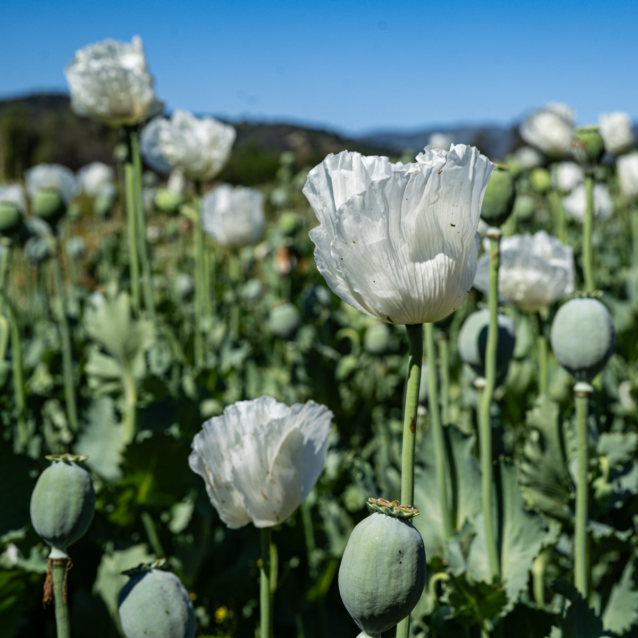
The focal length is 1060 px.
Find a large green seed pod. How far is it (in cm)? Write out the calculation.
Pixel: (61, 503)
Edge pixels: (55, 557), (68, 454)
Span in pixels = √((68 − 55)² + (557 − 454)²) = 104 px
Physical span ≈ 5.6 cm
Distance from the camera = focal length × physical span ÷ span in pixels = 1060 × 5.6 ÷ 104 = 57.1 cm
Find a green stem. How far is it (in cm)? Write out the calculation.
Pixel: (486, 407)
Edge pixels: (494, 228), (494, 580)
Span in pixels = 580 − 228 = 352 px
Physical span ≈ 23.1 cm
Distance from the camera = focal length × physical span ÷ span in pixels = 1060 × 23.1 ÷ 352 = 69.6 cm
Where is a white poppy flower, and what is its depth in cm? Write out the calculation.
Pixel: (399, 229)
Edge pixels: (319, 268), (488, 179)
Span in pixels = √((488 − 319)² + (268 − 179)²) = 191 px
Physical span ≈ 9.3 cm
Distance from the camera = focal length × physical span ÷ span in pixels = 1060 × 9.3 ÷ 191 = 51.6 cm
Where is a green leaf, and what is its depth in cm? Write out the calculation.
Pixel: (546, 462)
Edge pixels: (541, 395), (550, 514)
Span in pixels = √((550 − 541)² + (514 − 395)²) = 119 px
Physical span ≈ 9.3 cm
Distance from the camera = focal length × physical span ÷ span in pixels = 1060 × 9.3 ÷ 119 = 82.8 cm
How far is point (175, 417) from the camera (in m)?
0.975
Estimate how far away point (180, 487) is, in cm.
86.0
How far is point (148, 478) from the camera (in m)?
0.851
